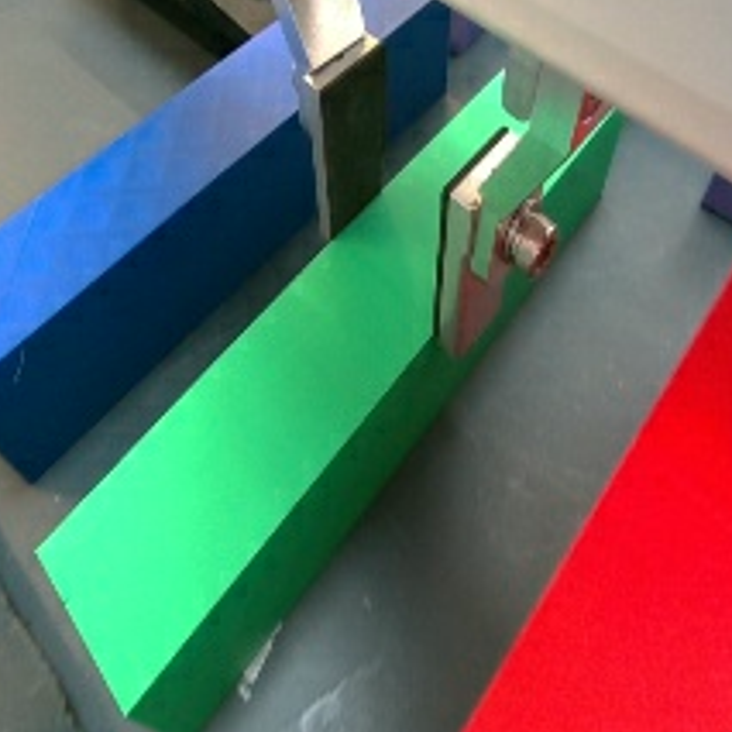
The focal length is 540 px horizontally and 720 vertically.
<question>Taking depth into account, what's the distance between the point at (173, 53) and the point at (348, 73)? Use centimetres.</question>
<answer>approx. 16.1cm</answer>
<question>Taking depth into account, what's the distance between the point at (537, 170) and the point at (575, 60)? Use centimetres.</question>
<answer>approx. 4.7cm</answer>
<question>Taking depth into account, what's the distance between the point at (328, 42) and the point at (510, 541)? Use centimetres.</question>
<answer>approx. 11.4cm</answer>
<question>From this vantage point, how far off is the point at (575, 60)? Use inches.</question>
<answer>approx. 2.7in</answer>
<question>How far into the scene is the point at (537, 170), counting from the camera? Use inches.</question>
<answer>approx. 4.6in</answer>
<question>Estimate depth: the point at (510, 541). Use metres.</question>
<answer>approx. 0.152m</answer>
